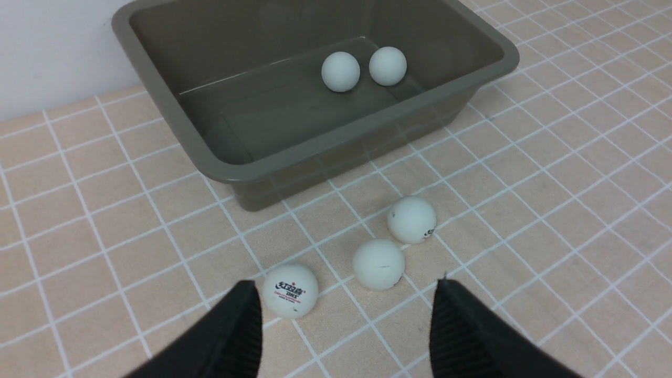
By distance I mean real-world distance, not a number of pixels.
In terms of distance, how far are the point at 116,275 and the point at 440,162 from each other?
0.299 meters

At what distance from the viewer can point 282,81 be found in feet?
1.692

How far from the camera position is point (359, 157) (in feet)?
1.357

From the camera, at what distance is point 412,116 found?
37.0 centimetres

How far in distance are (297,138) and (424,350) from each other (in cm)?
22.9

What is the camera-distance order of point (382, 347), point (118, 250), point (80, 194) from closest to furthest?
point (382, 347) → point (118, 250) → point (80, 194)

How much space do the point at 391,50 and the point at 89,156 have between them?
315 mm

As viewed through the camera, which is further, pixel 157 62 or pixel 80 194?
pixel 157 62

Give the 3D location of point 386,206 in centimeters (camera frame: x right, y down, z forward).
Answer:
(4.3, 1.0, 41.8)

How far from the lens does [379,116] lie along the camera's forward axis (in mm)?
358

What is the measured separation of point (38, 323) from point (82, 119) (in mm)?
204

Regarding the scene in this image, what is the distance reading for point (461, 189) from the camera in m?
0.441

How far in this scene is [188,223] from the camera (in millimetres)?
383

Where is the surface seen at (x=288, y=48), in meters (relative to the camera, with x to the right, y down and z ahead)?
(-0.054, -0.161, 0.520)

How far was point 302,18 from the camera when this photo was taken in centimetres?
50.5

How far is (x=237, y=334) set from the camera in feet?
0.304

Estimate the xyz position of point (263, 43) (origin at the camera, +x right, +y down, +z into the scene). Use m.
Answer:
(-0.078, -0.160, 0.500)

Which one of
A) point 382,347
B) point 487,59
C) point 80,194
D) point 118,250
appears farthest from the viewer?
point 487,59

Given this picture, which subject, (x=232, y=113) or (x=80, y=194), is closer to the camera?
(x=80, y=194)

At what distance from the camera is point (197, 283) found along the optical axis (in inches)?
13.80

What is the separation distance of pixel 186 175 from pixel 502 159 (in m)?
0.303

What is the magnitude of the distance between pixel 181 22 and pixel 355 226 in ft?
0.812
